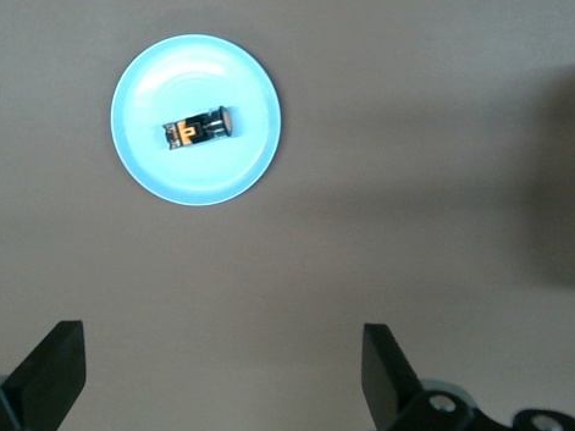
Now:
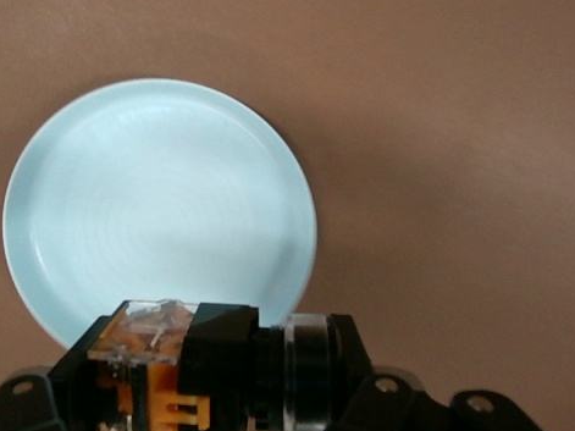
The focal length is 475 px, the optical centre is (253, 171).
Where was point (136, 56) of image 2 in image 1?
[150, 36]
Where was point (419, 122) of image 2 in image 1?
[312, 10]
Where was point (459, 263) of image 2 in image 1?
[371, 81]
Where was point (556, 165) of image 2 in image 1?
[404, 2]
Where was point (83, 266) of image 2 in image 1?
[163, 157]
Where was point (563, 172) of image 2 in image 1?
[410, 5]
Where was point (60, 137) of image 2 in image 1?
[127, 91]
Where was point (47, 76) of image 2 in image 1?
[110, 64]
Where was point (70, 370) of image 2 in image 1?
on the gripper
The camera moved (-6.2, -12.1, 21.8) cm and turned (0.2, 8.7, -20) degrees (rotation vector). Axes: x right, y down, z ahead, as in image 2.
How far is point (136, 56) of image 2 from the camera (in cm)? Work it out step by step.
In image 1: (150, 36)
Lens distortion: small
With the camera's turn undone = (150, 36) rotated by (-0.2, -8.7, 20) degrees = (128, -8)
Parallax in y = -8 - 56 = -64 px
Pixels from centre = -8 - 171 = -179 px
Depth = (focal length * move down - pixels from centre * move ahead) / parallax = (475 * (-12.1) - (-179) * 21.8) / (-64) = (-5747.5 - (-3902.2)) / (-64) = -1845.3 / (-64) = 28.8 cm
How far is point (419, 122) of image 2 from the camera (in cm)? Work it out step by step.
In image 1: (312, 10)
Lens distortion: small
With the camera's turn undone = (312, 10) rotated by (-0.2, -8.7, 20) degrees = (291, 31)
Parallax in x = 291 - 419 = -128 px
Pixels from centre = 291 - 253 = 38 px
Depth = (focal length * move right - pixels from centre * move ahead) / parallax = (475 * (-6.2) - 38 * 21.8) / (-128) = (-2945 - 828.4) / (-128) = -3773.4 / (-128) = 29.5 cm
